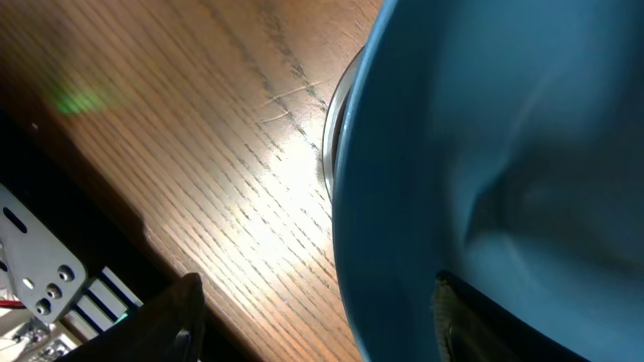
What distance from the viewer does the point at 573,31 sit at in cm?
8.6

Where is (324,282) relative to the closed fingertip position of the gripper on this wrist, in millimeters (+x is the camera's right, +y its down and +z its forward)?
(3, 11, 52)

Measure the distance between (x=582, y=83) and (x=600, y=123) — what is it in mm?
13

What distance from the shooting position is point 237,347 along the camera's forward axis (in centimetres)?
18.0

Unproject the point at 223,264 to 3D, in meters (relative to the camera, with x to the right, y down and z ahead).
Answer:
(-0.047, 0.043, 0.163)

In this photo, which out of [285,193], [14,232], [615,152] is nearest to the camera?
[615,152]

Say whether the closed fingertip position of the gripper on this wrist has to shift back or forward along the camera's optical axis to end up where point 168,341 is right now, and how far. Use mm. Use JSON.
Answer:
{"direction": "back", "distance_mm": 20}

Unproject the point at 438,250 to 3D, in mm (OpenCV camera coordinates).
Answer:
(39, 23, 106)

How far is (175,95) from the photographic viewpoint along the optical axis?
0.14m

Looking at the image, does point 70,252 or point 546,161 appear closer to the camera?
point 546,161

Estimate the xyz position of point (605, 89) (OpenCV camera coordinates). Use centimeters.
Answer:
(7.9, -2.5, 8.9)

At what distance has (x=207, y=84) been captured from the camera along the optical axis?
0.13m

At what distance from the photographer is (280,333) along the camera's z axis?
0.17 m

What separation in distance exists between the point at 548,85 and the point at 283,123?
87mm

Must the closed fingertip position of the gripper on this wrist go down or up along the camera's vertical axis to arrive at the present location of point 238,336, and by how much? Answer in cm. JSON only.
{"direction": "down", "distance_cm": 5.0}

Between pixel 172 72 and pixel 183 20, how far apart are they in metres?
0.02

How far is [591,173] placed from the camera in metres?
0.10

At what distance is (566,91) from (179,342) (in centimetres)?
12.4

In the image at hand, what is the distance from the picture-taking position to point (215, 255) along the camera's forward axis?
0.532ft

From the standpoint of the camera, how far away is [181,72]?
13.3 centimetres

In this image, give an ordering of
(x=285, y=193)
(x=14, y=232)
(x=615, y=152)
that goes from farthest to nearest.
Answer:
(x=14, y=232)
(x=285, y=193)
(x=615, y=152)

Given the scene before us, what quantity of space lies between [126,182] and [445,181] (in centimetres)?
15.0

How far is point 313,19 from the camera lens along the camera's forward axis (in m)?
0.11

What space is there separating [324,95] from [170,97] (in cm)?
6.9

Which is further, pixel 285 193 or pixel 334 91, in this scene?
pixel 285 193

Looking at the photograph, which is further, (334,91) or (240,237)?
(240,237)

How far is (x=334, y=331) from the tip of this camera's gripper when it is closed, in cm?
7.1
